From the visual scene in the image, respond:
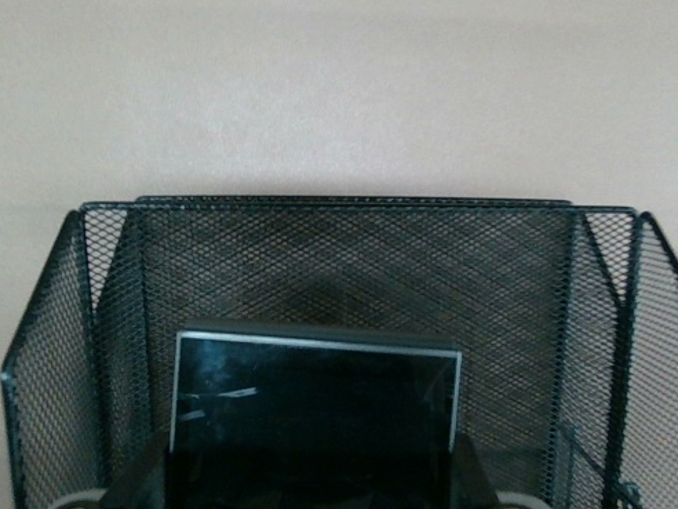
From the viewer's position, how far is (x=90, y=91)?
276 millimetres

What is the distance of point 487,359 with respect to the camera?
1.018ft

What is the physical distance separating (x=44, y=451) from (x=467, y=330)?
0.216 meters

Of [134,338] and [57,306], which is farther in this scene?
[134,338]

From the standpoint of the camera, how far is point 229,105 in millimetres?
282

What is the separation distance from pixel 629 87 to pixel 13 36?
330 millimetres

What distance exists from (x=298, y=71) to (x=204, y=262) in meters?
0.114

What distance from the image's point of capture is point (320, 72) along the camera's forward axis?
28.3 centimetres

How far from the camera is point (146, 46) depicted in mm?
275

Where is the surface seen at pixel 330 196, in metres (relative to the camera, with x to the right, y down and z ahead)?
(-0.005, -0.031, 0.289)

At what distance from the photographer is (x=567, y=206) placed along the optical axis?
293mm

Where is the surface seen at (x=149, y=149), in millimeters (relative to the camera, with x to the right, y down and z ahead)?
(-99, -55, 282)

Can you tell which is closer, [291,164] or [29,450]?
[29,450]

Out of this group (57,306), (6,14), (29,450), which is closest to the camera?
(29,450)

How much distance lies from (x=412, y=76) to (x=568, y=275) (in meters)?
0.144

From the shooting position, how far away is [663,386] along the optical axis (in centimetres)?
21.6

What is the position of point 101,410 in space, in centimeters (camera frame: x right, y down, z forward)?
(-10.6, 6.9, 23.8)

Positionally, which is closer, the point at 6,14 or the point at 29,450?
the point at 29,450

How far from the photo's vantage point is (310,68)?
11.12 inches

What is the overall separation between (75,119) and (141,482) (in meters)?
0.214

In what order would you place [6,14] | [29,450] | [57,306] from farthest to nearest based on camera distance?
[6,14]
[57,306]
[29,450]

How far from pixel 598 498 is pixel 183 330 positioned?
0.782 ft

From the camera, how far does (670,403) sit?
0.212m
